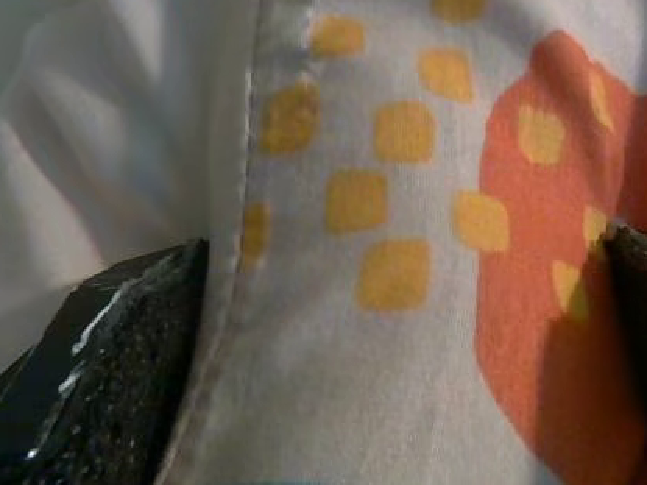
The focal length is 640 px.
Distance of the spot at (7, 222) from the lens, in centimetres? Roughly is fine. 12 centimetres
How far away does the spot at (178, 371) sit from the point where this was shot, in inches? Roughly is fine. 4 inches
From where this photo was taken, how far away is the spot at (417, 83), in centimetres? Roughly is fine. 9 centimetres
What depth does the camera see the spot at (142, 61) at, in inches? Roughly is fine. 4 inches
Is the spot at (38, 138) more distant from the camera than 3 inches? yep
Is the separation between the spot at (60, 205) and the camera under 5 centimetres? nope
